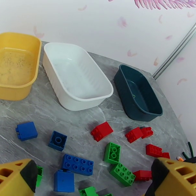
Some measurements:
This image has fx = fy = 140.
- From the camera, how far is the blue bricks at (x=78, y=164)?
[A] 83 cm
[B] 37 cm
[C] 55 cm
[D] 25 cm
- D
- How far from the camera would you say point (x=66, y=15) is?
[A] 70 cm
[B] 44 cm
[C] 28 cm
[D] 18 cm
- B
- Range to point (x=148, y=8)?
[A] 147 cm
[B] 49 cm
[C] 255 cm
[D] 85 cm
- B
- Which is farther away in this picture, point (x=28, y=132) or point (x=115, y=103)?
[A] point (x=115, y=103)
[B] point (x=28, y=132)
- A
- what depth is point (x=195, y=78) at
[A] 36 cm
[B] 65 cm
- B
